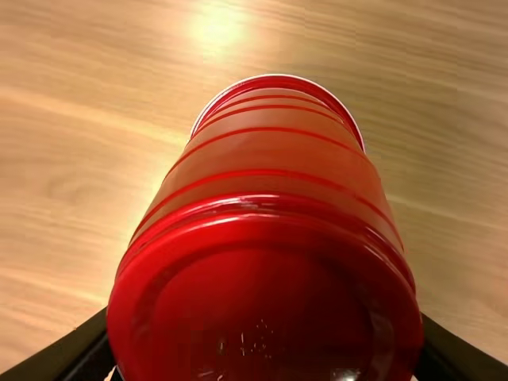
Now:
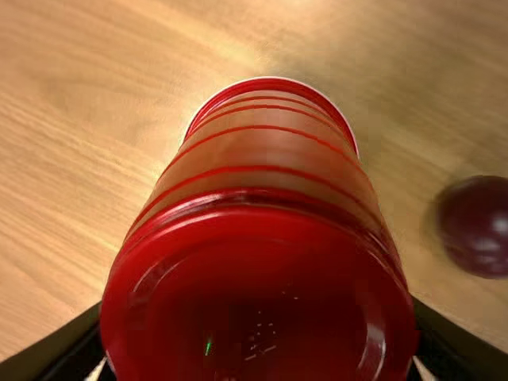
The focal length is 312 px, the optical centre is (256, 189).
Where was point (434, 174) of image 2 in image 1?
hidden
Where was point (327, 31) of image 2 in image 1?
[168, 98]
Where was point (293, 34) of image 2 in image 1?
[147, 104]
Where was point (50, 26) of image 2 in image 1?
out of view
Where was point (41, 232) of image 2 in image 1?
out of view
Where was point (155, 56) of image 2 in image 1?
[60, 134]
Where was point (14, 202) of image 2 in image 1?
out of view
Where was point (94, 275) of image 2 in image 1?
[33, 315]
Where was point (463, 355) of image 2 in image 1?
on the gripper
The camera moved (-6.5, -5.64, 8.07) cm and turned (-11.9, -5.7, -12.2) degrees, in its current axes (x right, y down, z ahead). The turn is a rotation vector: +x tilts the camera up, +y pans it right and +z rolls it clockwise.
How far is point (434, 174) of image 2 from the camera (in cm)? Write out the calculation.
Match in image 1: hidden, so can't triangulate
Depth by eye ≈ 18.1 cm
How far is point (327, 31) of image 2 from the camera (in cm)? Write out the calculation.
Match in image 1: (168, 98)
Lens distortion: small
Corrected for the turn = (168, 98) rotated by (11.9, 5.7, 12.2) degrees = (224, 10)
Disparity in x = 224 - 327 = -103 px
Pixels from centre = 224 - 256 = -32 px
Depth = (focal length × move right - pixels from centre × move ahead) / disparity = (312 × (-6.5) - (-32) × 8.07) / (-103) = (-2028 - (-258.24)) / (-103) = -1769.76 / (-103) = 17.2 cm
